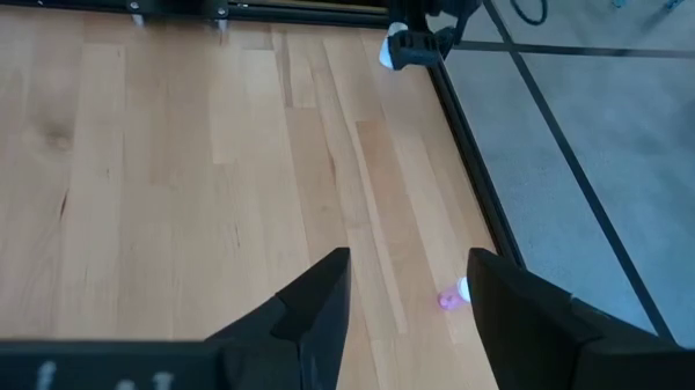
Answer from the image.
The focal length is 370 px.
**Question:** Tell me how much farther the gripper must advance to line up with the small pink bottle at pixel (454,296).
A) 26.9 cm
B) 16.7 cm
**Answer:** A)

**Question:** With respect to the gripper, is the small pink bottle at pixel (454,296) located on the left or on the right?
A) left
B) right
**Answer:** B)

